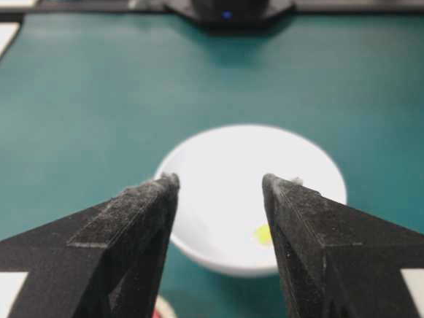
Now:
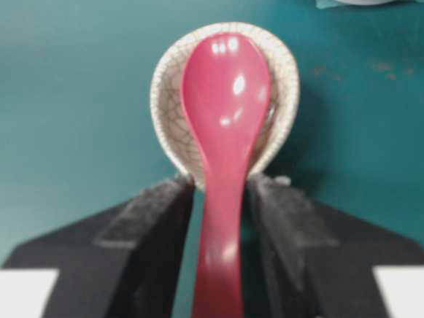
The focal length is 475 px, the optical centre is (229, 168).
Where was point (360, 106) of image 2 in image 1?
out of view
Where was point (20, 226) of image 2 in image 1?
out of view
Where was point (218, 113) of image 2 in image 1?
out of view
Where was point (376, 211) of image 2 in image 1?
out of view
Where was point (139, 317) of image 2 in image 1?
on the gripper
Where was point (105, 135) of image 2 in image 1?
out of view
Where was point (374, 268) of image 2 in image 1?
on the gripper
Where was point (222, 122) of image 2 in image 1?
out of view
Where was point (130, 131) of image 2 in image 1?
out of view
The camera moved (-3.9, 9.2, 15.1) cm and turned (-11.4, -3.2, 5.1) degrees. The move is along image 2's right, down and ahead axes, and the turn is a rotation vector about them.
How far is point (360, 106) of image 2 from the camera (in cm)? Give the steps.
Match in image 1: out of view, so can't triangulate
Depth by eye ≈ 22.3 cm
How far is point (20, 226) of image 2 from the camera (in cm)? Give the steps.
Match in image 1: out of view, so can't triangulate
Depth by eye ≈ 20.3 cm
